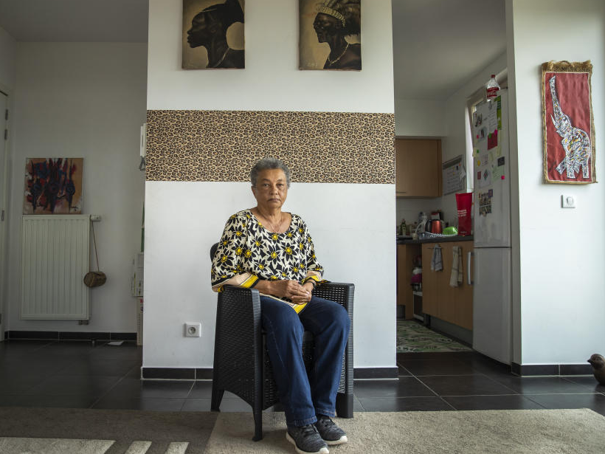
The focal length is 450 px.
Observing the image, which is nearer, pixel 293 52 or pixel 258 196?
pixel 258 196

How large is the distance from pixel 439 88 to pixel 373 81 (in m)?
3.15

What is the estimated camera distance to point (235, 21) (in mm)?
2999

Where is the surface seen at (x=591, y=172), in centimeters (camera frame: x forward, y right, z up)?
(313, 193, 37)

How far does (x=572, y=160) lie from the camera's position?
3125 millimetres

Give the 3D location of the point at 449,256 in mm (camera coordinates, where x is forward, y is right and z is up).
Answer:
(4402, 1398, -280)

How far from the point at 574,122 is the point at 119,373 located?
3.49 meters

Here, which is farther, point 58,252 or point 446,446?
point 58,252

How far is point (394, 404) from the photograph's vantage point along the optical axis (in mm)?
2433

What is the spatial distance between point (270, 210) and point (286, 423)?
98cm

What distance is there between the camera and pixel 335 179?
118 inches

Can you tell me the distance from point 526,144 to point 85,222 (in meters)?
3.69

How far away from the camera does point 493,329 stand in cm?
346

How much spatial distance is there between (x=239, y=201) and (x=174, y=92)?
84 cm

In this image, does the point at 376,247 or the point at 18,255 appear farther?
the point at 18,255

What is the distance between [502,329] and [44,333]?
12.8ft

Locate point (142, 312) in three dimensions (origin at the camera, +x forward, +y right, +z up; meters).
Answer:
(4.07, -1.46, -0.78)

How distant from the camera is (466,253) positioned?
4.01m

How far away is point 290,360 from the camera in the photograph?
1.86 metres

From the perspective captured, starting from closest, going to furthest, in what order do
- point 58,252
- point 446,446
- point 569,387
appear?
point 446,446 < point 569,387 < point 58,252

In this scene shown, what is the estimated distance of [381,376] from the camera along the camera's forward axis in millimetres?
2968

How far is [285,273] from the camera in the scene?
2.19 metres

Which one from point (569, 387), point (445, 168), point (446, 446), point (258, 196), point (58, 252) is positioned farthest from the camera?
point (445, 168)
